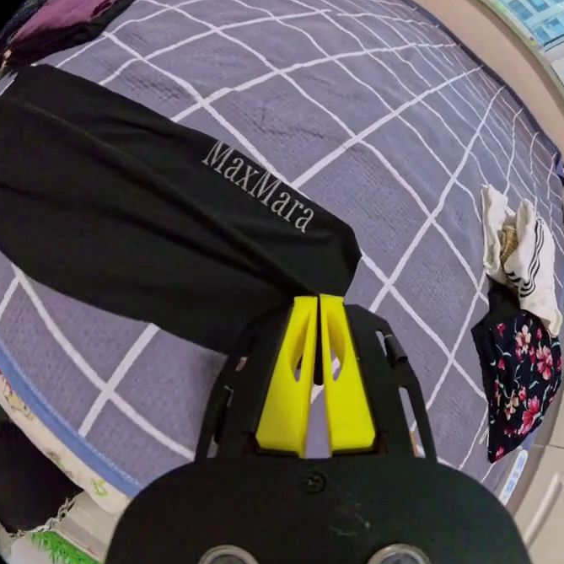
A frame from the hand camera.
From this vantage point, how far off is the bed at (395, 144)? Approx. 34.7 centimeters
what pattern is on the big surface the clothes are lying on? It has a grid of white lines on a grey-blue background.
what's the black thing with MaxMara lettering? a black garment
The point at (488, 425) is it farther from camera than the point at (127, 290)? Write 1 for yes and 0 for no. 1
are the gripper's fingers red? No, the fingers are yellow.
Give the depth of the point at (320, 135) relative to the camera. Approx. 31.1 centimeters
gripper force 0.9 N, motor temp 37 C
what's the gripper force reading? 0.9 N
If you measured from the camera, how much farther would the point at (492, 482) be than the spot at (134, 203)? Approx. 6.2 centimeters
